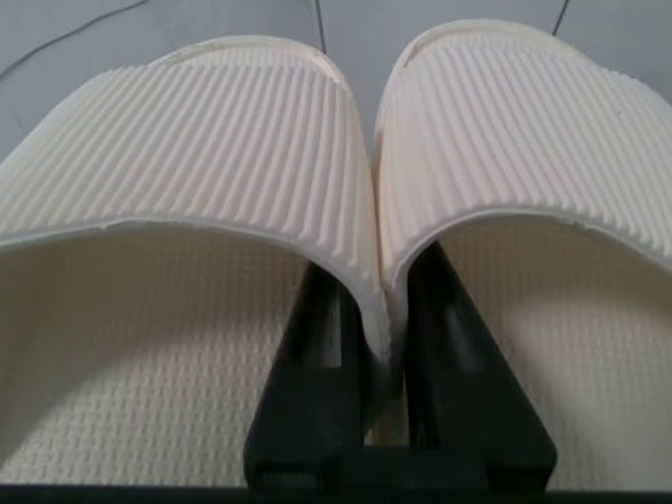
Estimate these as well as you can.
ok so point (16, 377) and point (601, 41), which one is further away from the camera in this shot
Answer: point (601, 41)
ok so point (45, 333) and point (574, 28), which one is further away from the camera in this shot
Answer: point (574, 28)
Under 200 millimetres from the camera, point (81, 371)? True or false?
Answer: true
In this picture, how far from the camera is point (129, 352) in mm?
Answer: 115
